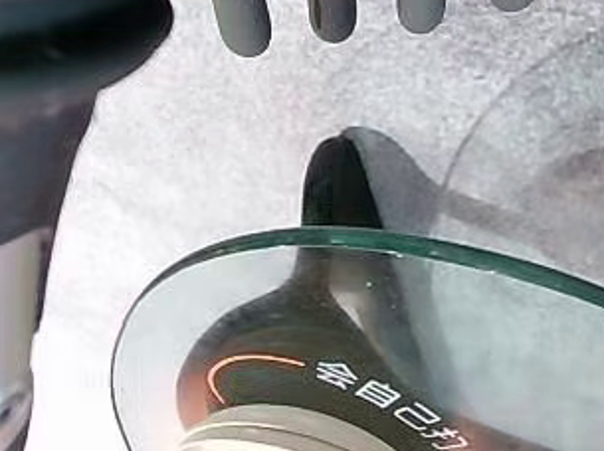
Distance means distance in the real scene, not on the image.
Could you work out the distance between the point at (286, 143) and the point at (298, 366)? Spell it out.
Forty-four centimetres
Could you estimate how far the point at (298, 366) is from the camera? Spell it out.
Forty-two centimetres
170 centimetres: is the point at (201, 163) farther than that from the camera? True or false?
False
